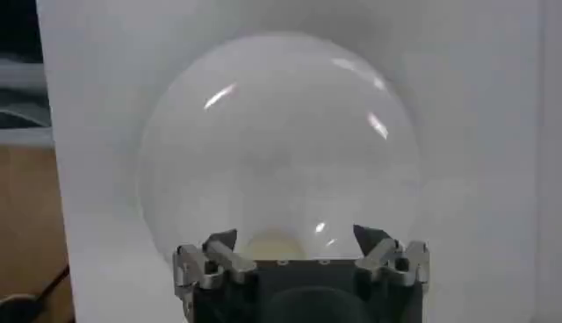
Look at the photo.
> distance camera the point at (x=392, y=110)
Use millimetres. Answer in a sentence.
Seen from the camera, the point at (x=392, y=110) lies at a depth of 332mm.
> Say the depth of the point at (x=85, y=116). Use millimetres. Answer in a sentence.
The z-distance from the camera to the point at (x=85, y=116) is 308mm.
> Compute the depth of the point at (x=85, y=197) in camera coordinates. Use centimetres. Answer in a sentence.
In camera coordinates, the point at (x=85, y=197) has a depth of 31.4cm.
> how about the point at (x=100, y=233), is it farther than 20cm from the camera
Yep
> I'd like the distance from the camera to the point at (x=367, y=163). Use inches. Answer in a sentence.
From the viewpoint of this photo, the point at (x=367, y=163) is 13.4in away.
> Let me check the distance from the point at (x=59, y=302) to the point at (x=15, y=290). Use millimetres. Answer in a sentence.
A straight line from the point at (x=59, y=302) to the point at (x=15, y=290) would be 145mm long.
